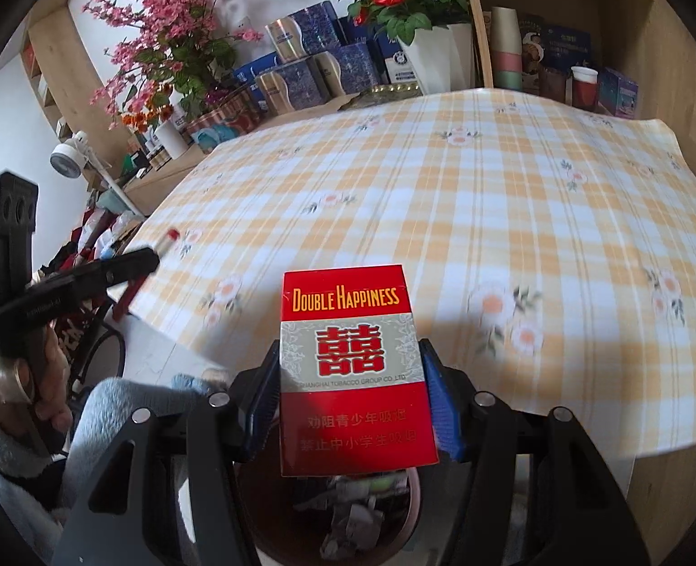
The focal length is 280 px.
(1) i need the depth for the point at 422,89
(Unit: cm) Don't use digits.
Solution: fifty-one centimetres
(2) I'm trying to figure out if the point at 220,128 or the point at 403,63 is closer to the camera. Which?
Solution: the point at 403,63
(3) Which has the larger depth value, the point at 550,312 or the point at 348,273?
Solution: the point at 550,312
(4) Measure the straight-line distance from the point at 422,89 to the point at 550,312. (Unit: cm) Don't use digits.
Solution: fifty-seven centimetres
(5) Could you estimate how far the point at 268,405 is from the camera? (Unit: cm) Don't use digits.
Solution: nine centimetres
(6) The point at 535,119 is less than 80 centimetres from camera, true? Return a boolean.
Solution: true
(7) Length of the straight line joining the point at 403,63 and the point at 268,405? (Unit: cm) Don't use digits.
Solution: eighty-eight centimetres
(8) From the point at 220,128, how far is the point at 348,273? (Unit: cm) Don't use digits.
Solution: eighty-seven centimetres
